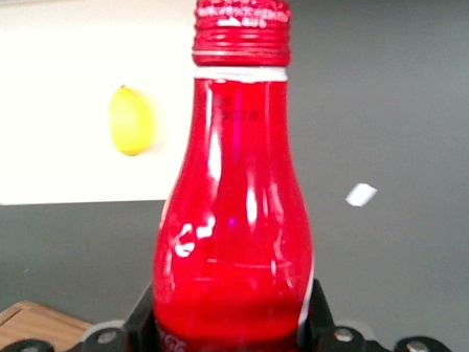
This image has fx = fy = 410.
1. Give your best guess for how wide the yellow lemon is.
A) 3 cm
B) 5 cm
B
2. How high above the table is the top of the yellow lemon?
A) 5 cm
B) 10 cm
A
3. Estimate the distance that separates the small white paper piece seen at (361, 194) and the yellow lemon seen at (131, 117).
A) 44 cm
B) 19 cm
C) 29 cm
C
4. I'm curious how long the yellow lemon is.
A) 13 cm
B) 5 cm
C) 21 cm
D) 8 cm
D
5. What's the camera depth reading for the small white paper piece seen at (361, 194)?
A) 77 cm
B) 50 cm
B
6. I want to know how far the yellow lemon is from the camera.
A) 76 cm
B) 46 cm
B
